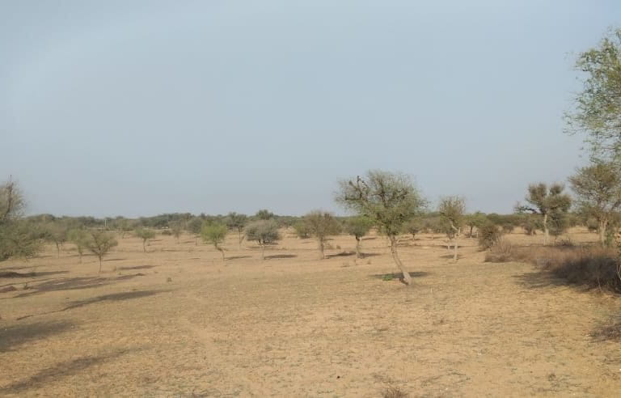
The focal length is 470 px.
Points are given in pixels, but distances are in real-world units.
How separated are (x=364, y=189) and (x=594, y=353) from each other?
14149 millimetres

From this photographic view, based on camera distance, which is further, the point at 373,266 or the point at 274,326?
the point at 373,266

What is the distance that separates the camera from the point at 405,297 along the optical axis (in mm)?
19016

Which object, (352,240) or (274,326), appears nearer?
(274,326)

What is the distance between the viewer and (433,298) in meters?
18.1

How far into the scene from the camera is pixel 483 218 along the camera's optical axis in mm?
51312

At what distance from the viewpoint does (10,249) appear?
1920cm

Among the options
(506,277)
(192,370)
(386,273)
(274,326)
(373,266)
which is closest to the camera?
(192,370)

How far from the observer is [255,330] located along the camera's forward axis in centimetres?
1482

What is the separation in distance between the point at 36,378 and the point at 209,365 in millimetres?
3953

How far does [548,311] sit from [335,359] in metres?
7.43

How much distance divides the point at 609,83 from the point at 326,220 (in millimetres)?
40030

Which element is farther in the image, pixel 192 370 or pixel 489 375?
pixel 192 370

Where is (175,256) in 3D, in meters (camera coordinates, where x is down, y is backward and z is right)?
(7.06, -57.56, -16.76)

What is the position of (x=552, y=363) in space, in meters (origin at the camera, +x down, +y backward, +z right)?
(3.26, -9.20, 4.79)

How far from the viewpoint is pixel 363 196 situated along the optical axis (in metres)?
22.9

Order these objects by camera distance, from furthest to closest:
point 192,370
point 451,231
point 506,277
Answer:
point 451,231
point 506,277
point 192,370

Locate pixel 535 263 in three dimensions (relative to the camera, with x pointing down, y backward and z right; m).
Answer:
(3.61, -26.09, 12.63)

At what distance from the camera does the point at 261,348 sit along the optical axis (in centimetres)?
1246

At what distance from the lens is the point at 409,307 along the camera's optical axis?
16625 mm

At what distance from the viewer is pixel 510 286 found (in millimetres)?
19328

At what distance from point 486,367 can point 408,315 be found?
606 centimetres

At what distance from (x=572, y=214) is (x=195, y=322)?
99.9ft
